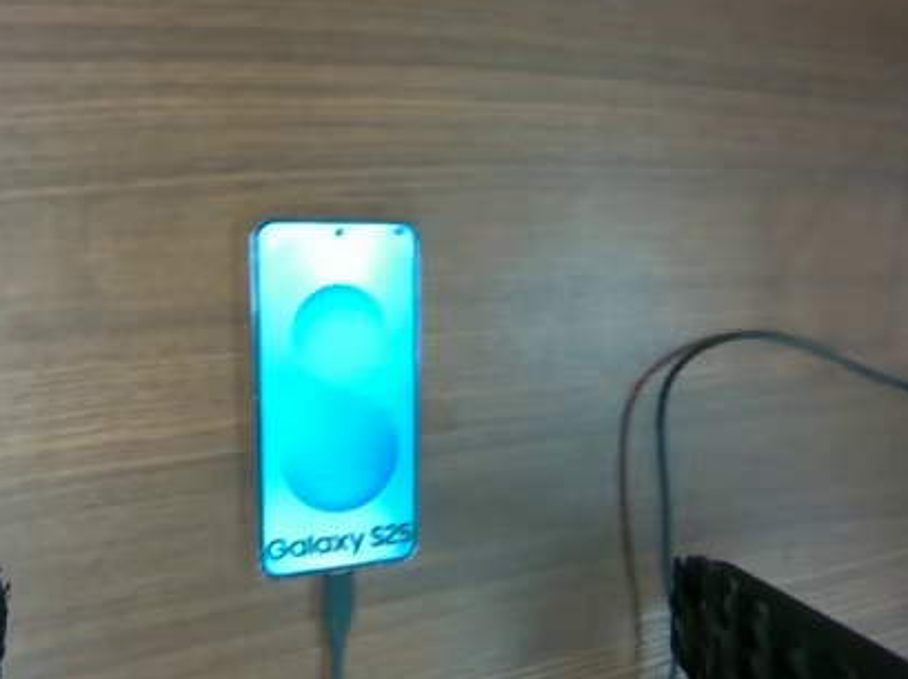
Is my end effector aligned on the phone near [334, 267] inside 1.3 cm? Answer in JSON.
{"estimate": false}
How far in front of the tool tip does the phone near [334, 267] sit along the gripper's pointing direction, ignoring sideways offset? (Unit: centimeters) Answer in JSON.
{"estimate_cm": 20.4}
